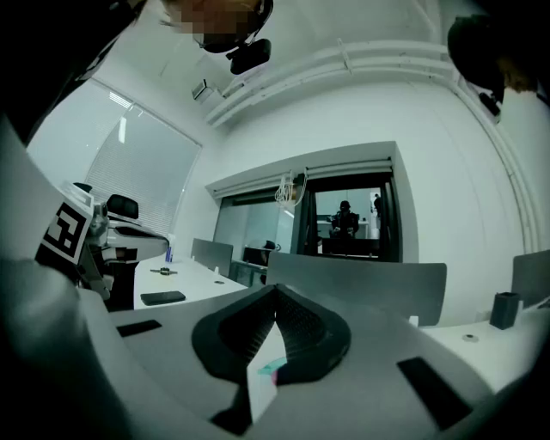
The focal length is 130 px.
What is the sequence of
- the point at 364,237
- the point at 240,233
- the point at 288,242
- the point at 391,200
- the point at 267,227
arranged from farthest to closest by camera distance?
the point at 240,233 → the point at 267,227 → the point at 288,242 → the point at 364,237 → the point at 391,200

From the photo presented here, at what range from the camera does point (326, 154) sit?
894 mm

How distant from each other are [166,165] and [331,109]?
6.485 feet

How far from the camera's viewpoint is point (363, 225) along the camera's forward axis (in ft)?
3.399

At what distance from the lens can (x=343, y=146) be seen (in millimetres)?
791

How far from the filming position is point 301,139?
1014 millimetres

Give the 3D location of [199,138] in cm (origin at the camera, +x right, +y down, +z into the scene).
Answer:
(-113.1, -125.2, 160.2)

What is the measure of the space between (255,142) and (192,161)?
971 mm

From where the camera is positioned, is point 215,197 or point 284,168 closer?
point 284,168

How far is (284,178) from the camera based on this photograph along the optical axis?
1.168 m

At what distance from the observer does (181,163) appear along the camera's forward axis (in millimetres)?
1459

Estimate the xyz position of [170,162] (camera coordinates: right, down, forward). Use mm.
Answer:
(-1354, -768, 1335)

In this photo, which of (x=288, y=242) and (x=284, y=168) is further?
(x=288, y=242)

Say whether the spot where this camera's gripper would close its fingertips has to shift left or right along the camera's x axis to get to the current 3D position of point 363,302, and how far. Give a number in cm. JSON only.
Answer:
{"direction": "right", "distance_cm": 34.7}

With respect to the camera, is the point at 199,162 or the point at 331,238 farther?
the point at 199,162

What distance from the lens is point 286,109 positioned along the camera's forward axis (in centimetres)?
130.0

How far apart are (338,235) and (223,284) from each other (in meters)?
1.023

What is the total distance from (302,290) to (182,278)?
0.707m

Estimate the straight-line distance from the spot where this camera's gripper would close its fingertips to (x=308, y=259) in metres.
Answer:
0.506

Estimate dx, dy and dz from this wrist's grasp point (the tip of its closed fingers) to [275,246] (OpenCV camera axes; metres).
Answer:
(0.008, 0.208, 1.286)

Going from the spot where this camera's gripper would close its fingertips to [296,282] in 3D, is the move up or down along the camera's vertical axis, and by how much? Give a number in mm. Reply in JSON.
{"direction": "down", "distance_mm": 229}

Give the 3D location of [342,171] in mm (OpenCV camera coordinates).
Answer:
(541, -409, 945)

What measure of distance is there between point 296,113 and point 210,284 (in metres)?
1.758

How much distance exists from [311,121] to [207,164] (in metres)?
1.546

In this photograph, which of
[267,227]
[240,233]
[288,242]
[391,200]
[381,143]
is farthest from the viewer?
[240,233]

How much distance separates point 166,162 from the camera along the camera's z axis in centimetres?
129.1

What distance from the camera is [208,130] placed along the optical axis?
1687 mm
